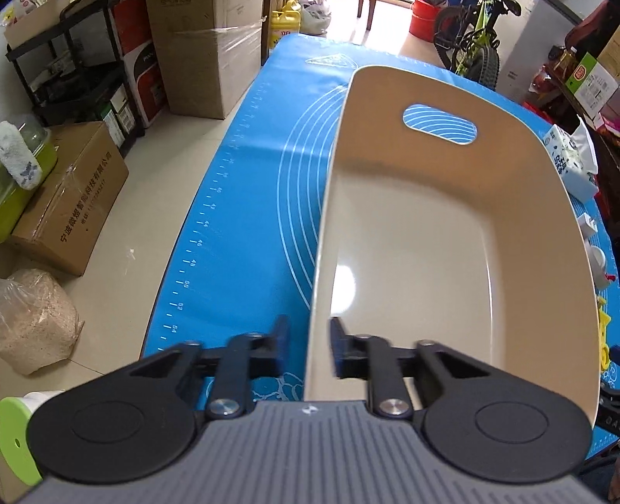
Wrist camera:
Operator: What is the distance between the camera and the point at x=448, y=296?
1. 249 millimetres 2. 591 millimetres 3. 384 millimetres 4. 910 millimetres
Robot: 1
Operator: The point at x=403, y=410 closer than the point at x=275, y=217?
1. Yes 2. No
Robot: 1
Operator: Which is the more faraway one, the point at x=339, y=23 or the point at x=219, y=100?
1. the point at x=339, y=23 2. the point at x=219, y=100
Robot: 1
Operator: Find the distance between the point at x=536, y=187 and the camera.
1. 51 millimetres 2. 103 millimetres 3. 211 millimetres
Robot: 3
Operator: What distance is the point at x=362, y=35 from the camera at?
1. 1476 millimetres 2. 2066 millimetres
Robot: 1
